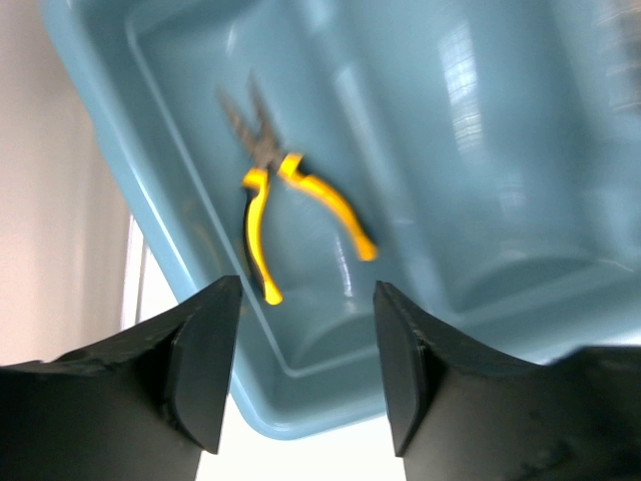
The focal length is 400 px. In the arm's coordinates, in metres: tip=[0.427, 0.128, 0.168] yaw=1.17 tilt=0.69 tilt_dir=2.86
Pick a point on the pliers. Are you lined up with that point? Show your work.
Pliers: at (270, 157)
Going straight down, the gripper lands at: (332, 228)
Gap right in the picture ≈ -0.042 m
Gap up in the picture ≈ 0.050 m
Picture right, in the arm's axes = (cos(yaw), sin(yaw)) = (cos(1.17), sin(1.17)) = (0.390, 0.921)
Picture up, in the arm's axes = (-sin(yaw), cos(yaw)) = (-0.921, 0.390)
Move = gap right · picture right + gap up · picture up = -0.042 · (0.390, 0.921) + 0.050 · (-0.921, 0.390) = (-0.062, -0.019) m
New position = tip + move = (0.427, 0.128) + (-0.062, -0.019) = (0.365, 0.109) m
Distance to move = √((-0.062)² + (-0.019)²) = 0.065 m
Lined up (within 0.02 m)? 0.065 ≥ 0.02, so no
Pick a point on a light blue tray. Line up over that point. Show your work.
Light blue tray: at (475, 125)
Going straight down, the gripper lands at: (332, 228)
Gap right in the picture ≈ 0.094 m
Gap up in the picture ≈ 0.072 m
Picture right, in the arm's axes = (cos(yaw), sin(yaw)) = (cos(1.17), sin(1.17)) = (0.390, 0.921)
Picture up, in the arm's axes = (-sin(yaw), cos(yaw)) = (-0.921, 0.390)
Move = gap right · picture right + gap up · picture up = 0.094 · (0.390, 0.921) + 0.072 · (-0.921, 0.390) = (-0.030, 0.115) m
New position = tip + move = (0.427, 0.128) + (-0.030, 0.115) = (0.397, 0.243) m
Distance to move = √((-0.030)² + 0.115²) = 0.119 m
Lined up to begin with (within 0.02 m)? 0.119 ≥ 0.02, so no
